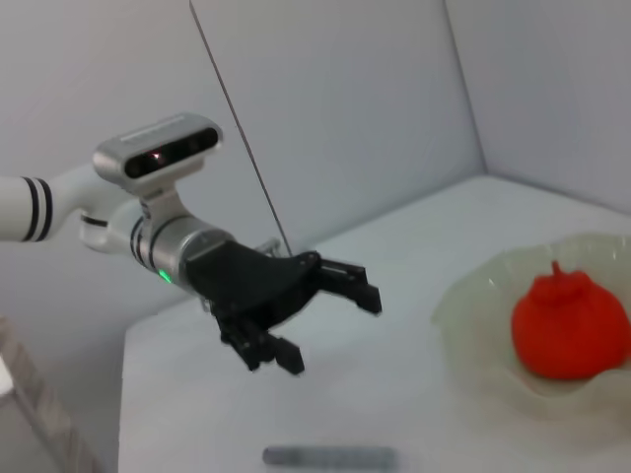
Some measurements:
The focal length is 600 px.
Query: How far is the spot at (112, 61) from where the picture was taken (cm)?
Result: 76.6
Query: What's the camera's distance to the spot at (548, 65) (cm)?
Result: 68.6
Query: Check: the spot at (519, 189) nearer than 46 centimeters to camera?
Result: no
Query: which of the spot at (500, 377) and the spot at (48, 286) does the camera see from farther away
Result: spot at (48, 286)
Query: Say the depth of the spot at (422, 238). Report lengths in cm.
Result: 79.7
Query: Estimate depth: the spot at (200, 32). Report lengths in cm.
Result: 78.6
